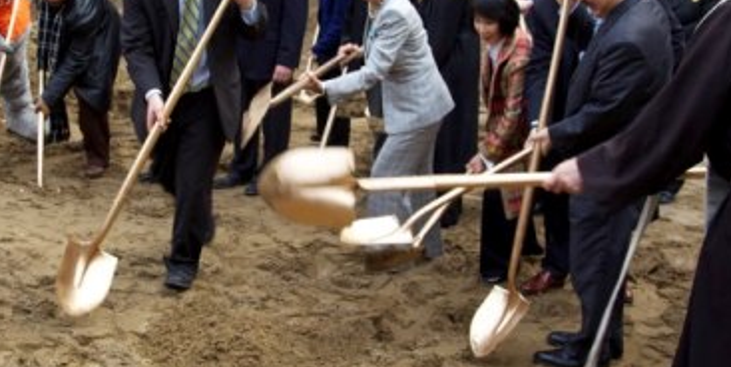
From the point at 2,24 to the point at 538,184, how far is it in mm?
5232

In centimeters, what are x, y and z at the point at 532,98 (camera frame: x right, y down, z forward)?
(86, -44, 496)

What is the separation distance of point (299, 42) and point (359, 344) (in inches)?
103

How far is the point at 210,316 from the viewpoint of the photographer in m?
4.81

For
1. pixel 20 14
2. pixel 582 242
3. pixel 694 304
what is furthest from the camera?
pixel 20 14

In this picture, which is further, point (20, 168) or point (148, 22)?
point (20, 168)

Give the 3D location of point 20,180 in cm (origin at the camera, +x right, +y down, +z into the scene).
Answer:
(-260, -2, 716)

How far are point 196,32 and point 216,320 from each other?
1.46 meters

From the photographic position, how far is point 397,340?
481cm

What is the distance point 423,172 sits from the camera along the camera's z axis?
5.52 metres

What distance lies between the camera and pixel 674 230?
22.5ft

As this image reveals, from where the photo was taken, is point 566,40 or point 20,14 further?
point 20,14

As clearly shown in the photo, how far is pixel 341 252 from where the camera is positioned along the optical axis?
19.6 ft

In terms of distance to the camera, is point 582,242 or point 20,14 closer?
point 582,242

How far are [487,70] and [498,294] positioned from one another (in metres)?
1.25

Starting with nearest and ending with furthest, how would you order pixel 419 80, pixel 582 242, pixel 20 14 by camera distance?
pixel 582 242 < pixel 419 80 < pixel 20 14

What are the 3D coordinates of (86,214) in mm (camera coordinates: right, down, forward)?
(-1907, 211, 6522)

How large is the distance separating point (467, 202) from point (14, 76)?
3.59 meters

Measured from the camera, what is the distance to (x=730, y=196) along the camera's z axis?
3007 millimetres

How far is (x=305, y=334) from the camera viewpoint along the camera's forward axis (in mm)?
4767

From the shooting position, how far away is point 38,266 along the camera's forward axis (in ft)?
17.9

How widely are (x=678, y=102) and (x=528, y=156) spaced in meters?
1.82

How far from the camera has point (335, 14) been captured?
6.98m
